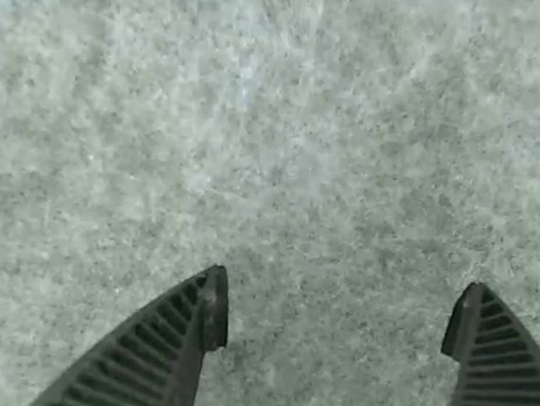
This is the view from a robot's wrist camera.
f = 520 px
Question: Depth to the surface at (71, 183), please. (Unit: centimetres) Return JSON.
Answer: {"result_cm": 12.5}

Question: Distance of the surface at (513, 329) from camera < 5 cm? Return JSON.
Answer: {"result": false}

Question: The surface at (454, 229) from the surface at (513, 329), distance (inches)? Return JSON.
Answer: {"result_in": 1.7}

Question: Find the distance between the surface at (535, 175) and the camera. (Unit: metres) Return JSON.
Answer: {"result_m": 0.154}

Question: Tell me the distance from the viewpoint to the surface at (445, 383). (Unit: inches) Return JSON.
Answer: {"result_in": 5.8}

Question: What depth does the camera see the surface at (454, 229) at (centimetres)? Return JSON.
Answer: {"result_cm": 14.8}

